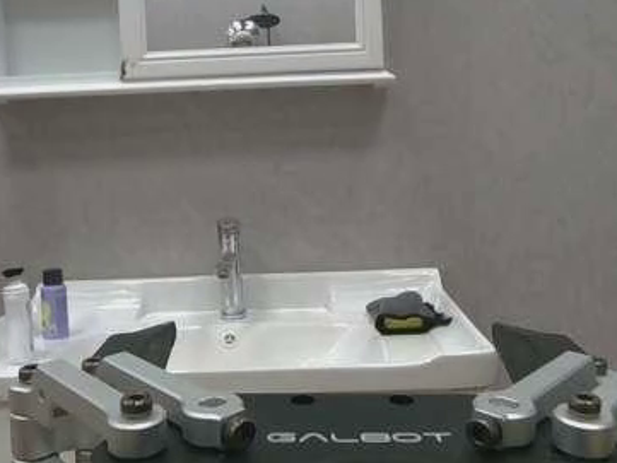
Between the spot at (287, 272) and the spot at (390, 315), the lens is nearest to the spot at (390, 315).
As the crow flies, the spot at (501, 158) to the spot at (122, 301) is 0.77 m.
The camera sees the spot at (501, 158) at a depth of 1.27 m.
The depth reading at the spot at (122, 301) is 1.29 m.
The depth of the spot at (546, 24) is 1.23 m.
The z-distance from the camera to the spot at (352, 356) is 1.04 m.
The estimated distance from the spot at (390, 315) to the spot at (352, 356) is 0.11 m.
